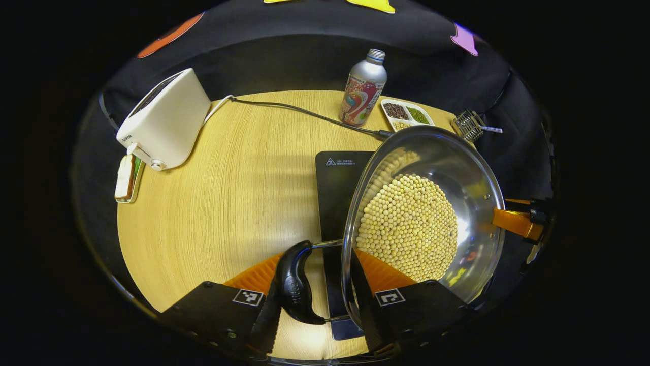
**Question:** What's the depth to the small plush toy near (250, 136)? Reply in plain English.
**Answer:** I don't see any small plush toy in this image.

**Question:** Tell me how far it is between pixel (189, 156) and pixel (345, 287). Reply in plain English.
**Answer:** A string stretched from pixel (189, 156) to pixel (345, 287) would measure 33.8 cm.

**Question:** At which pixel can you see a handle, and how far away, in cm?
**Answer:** (294, 284), 9.4 cm

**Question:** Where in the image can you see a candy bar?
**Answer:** I can't find the candy bar in this picture.

